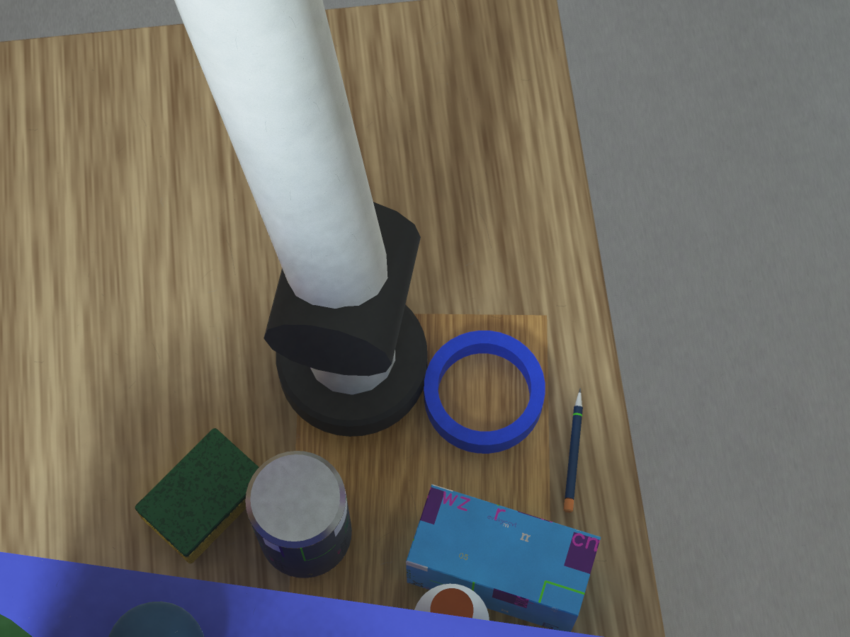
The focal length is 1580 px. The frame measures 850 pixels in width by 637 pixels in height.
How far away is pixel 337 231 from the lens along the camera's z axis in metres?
1.000

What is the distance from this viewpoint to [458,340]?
1.302 m

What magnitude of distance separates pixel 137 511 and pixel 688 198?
3.892 feet

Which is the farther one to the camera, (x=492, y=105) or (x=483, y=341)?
(x=492, y=105)

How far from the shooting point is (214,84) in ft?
2.780

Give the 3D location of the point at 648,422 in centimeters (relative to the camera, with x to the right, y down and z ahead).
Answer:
(29.6, 13.8, 210.0)

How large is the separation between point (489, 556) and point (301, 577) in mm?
163

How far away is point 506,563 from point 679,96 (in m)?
1.246

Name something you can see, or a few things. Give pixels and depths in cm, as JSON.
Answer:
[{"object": "sponge", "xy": [199, 495], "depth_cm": 124.8}, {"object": "box", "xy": [502, 558], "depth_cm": 118.3}]

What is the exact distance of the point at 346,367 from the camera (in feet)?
3.827

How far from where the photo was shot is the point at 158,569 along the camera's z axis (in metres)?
1.258

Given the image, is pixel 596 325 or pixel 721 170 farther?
pixel 721 170

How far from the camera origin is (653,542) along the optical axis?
80.33 inches

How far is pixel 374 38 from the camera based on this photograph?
56.57 inches

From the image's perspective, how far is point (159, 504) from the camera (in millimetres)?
1245

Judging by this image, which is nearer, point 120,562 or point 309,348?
point 309,348

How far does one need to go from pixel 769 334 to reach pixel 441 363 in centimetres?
96.4

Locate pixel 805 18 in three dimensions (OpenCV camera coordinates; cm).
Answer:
(55.8, -44.2, 232.9)
